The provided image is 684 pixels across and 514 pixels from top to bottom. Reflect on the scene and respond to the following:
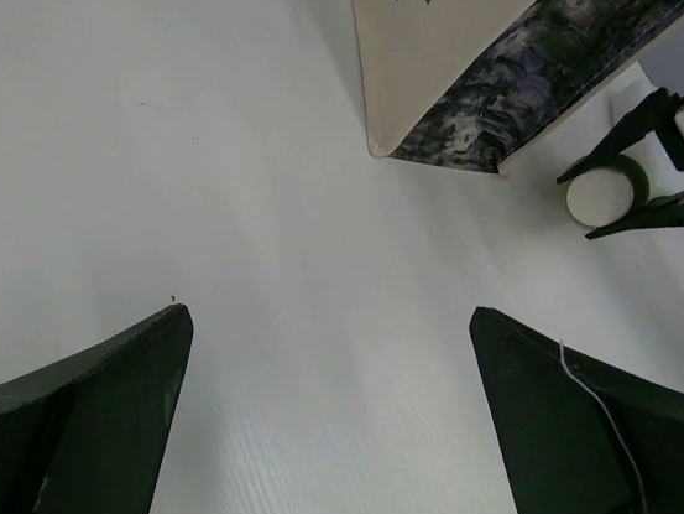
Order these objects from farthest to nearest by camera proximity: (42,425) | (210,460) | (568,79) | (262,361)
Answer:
(568,79) → (262,361) → (210,460) → (42,425)

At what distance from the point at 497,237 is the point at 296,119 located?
0.697ft

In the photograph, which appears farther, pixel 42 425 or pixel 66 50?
pixel 66 50

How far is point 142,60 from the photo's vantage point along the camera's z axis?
0.373 meters

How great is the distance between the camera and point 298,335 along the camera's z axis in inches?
13.28

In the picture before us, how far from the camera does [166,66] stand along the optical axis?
379mm

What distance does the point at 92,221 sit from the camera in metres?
0.312

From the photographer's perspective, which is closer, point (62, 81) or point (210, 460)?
point (210, 460)

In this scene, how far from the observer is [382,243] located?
396mm

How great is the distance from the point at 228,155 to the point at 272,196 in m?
0.046

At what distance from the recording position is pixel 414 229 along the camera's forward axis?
0.414 metres

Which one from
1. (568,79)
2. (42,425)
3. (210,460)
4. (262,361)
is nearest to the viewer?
(42,425)

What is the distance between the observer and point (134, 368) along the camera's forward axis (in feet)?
0.359

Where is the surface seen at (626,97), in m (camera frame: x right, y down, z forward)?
(0.357, -0.201, 0.602)

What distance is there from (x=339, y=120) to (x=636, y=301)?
35.5cm

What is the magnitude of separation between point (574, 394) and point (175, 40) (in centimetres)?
40.6

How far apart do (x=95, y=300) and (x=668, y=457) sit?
0.992 feet

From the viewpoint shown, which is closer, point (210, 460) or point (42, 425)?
point (42, 425)

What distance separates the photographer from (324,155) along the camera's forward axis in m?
0.406

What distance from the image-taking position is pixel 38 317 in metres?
0.279

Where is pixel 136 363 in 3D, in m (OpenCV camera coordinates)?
(-0.048, 0.025, 0.111)

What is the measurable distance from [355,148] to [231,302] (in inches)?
7.11

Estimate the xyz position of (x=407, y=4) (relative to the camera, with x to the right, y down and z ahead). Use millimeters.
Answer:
(54, -210, 399)
